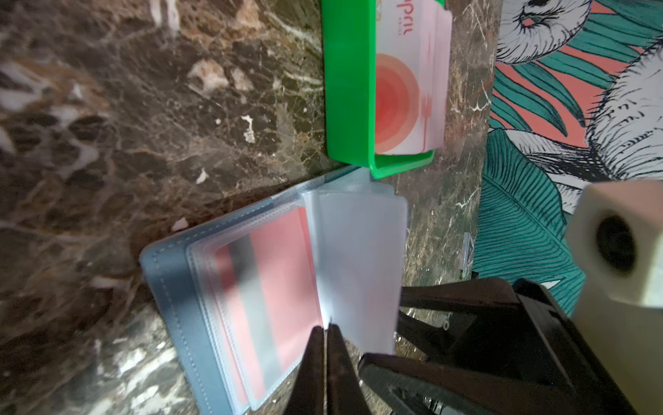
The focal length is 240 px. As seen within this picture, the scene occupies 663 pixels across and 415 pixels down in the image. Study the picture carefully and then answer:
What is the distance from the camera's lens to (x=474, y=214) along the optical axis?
54.4 cm

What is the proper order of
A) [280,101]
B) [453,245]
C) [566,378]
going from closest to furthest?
[566,378]
[280,101]
[453,245]

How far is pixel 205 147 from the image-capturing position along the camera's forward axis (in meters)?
0.099

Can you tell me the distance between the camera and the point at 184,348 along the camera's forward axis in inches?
4.01

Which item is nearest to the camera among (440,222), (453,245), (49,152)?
(49,152)

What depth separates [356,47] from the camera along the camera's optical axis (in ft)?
0.388

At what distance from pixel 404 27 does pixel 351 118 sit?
5.4cm

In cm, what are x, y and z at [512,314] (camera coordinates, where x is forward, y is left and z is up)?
(11.7, -8.6, -4.8)

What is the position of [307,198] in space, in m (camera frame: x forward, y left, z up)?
(0.136, 0.014, 0.005)

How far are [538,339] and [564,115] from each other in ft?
2.013

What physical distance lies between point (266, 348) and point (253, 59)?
5.36 inches

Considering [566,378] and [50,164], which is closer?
[50,164]

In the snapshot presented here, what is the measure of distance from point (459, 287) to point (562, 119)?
1.993ft

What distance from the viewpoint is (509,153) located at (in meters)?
0.577

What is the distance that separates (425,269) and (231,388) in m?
0.283

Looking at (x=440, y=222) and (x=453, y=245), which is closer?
(x=440, y=222)

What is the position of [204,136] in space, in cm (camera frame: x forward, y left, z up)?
(9.8, 5.4, 2.8)

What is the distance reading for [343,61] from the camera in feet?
0.415

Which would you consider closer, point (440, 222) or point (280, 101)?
point (280, 101)

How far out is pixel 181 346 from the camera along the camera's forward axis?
10.1 cm

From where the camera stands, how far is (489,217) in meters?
0.621

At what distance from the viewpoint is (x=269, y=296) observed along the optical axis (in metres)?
0.124
